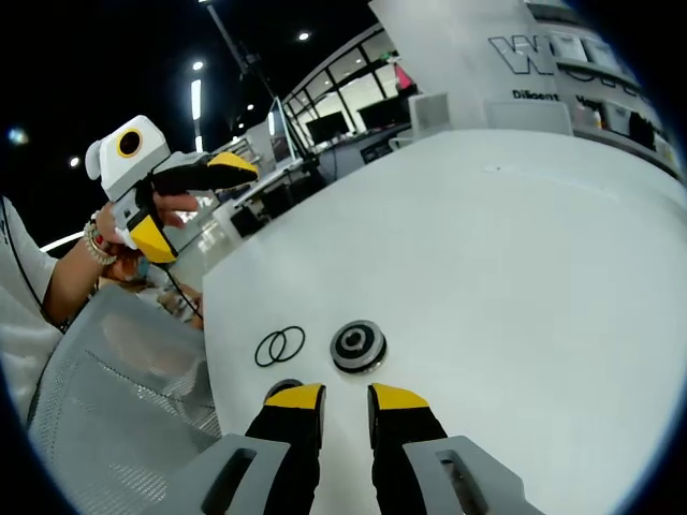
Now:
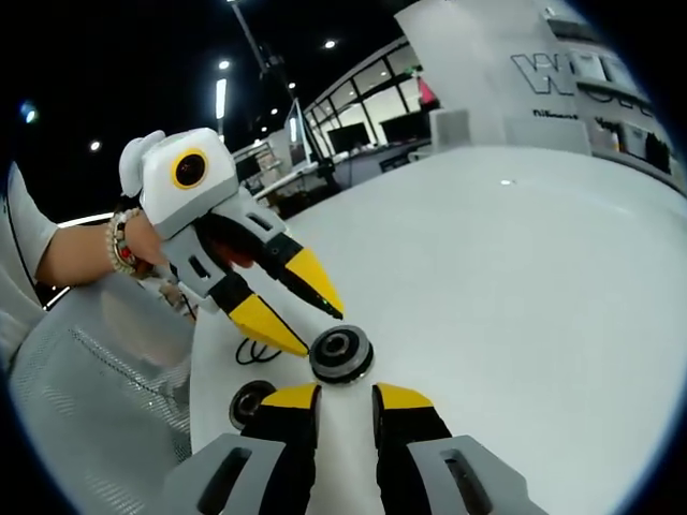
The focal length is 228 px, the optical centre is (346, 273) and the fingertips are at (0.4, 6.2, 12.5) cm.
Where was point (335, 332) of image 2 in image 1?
[352, 327]
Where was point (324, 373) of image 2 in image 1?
[345, 365]
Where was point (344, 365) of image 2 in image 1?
[362, 357]
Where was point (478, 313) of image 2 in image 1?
[474, 301]
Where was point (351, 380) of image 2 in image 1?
[370, 369]
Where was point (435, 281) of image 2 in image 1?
[433, 273]
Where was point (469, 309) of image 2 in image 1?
[466, 298]
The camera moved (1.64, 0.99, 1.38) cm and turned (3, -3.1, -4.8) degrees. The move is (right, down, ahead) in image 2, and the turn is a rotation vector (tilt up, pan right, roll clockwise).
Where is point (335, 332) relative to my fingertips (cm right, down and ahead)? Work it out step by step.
In image 1: (352, 327)
Lens distortion: small
Corrected for the turn = (352, 327) rotated by (-3, 3.1, 4.8) degrees = (359, 341)
Shift in x = 359 - 335 = 24 px
Pixels from centre = 359 - 346 = 13 px
Depth = (focal length × move right - pixels from centre × move ahead) / shift = (228 × 1.64 - 13 × 1.38) / 24 = (373.92 - 17.94) / 24 = 355.98 / 24 = 14.8 cm
Right of the camera = (x - centre x) × depth / focal length = (335 - 346) × 14.8 / 228 = -0.7 cm
Down from the camera = (y - centre y) × depth / focal length = (332 - 273) × 14.8 / 228 = 3.8 cm
Offset = (right, down, depth) - fingertips = (-0.7, 3.8, 14.8) - (0.4, 6.2, 12.5) = (-1.1, -2.4, 2.3) cm
Between the fingers? no
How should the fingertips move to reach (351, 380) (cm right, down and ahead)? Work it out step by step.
In image 1: (370, 369)
Lens distortion: too large to triangulate
Depth ≈ 13.2 cm
Right of the camera ≈ 0.3 cm
Down from the camera ≈ 6.7 cm
Offset = (right, down, depth) - fingertips = (0.3, 6.7, 13.2) - (0.4, 6.2, 12.5) = (-0.1, 0.5, 0.7) cm
Between the fingers? maybe
